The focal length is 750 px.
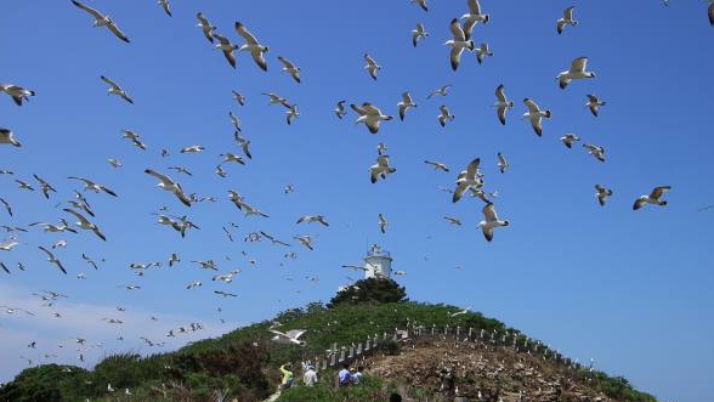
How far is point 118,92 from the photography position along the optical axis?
18.3 m

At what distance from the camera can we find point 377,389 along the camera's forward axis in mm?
17978

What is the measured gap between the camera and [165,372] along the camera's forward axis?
2331 centimetres

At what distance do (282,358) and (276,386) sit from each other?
404cm

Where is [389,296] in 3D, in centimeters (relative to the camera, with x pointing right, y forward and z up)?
(205, 4773, -609)

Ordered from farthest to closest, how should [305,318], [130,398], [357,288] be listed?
[357,288] → [305,318] → [130,398]

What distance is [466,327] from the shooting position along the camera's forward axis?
31799 millimetres

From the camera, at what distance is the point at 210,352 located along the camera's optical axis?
80.1 feet

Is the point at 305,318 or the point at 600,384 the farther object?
the point at 305,318

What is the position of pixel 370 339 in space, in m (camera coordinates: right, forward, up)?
(0.52, 28.11, -5.17)

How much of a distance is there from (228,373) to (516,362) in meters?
10.7

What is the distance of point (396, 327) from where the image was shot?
105ft

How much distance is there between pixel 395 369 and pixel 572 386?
718 centimetres

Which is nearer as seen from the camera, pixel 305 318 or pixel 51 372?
pixel 51 372

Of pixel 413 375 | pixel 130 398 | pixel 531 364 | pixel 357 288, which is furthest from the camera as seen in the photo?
pixel 357 288

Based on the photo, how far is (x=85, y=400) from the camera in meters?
20.9

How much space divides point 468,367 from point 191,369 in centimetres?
896

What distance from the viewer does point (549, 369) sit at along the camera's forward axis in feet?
91.4

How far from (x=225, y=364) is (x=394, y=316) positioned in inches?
504

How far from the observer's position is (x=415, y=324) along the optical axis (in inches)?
1236

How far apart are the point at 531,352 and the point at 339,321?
9420 mm

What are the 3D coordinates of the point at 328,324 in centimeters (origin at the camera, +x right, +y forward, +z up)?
(-133, 3517, -579)

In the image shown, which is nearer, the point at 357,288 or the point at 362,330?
the point at 362,330
